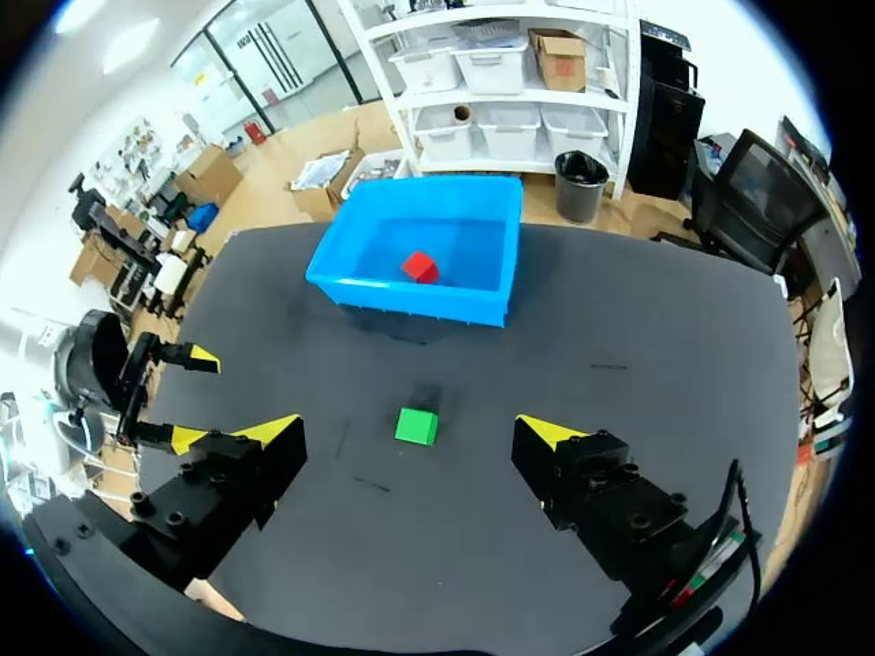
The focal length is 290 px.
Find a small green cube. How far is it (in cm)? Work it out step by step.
Pixel: (417, 424)
Edge pixels: (398, 422), (435, 430)
Size in pixels = sqrt((435 - 398)**2 + (430 - 422)**2) = 38 px
Real size ~ 3.3 cm
Depth = focal length * real size / size in pixels = 290 * 3.3 / 38 = 25.2 cm
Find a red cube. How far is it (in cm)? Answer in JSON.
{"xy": [420, 267], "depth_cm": 32.1}
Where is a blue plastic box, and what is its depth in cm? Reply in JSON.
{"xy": [460, 219], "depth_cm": 37.5}
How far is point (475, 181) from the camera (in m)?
0.31
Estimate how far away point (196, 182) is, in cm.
205.5
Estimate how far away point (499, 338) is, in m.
0.29
